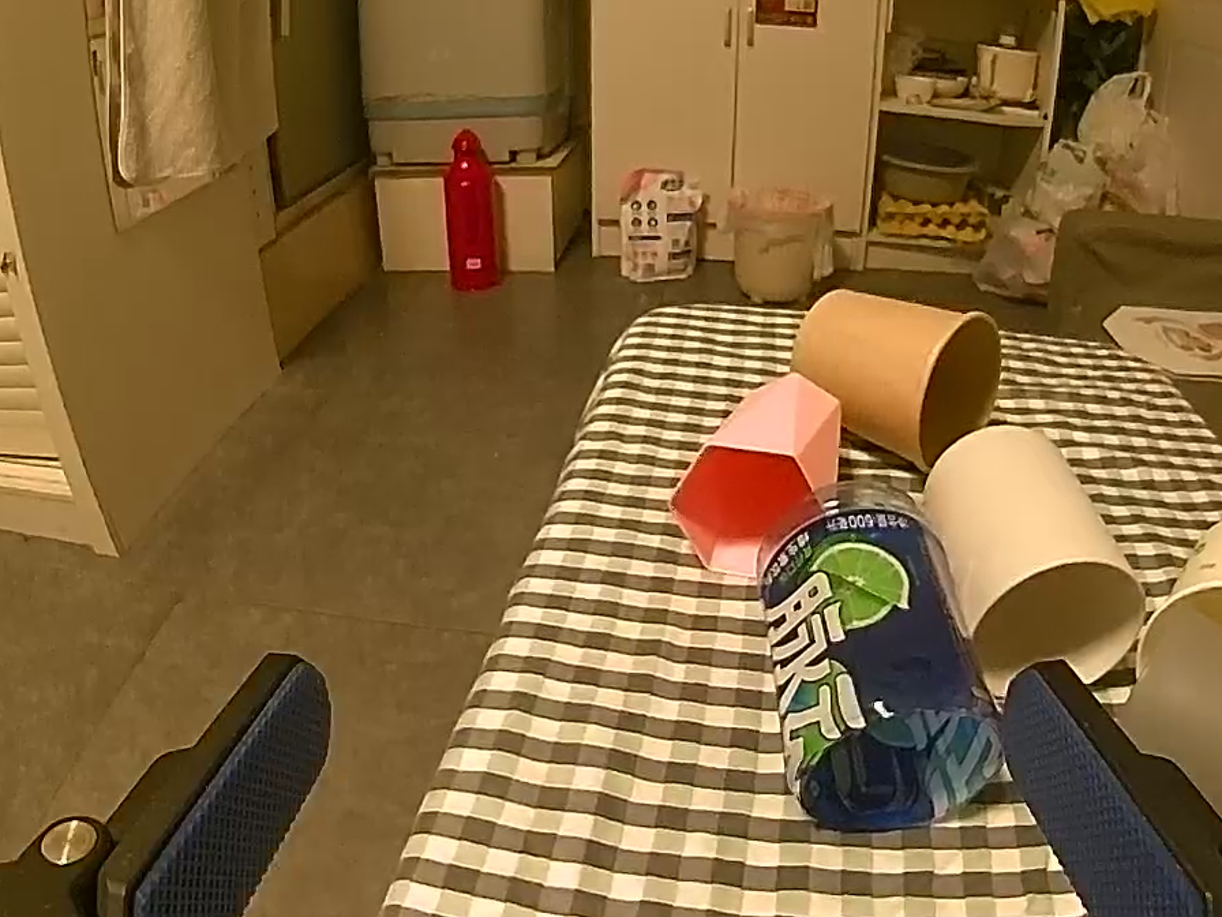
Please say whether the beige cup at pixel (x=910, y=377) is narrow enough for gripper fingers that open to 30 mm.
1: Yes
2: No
2
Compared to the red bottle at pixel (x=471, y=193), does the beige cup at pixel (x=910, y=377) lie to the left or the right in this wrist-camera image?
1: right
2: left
1
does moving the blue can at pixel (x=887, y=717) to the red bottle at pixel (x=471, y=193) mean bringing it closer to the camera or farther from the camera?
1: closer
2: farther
2
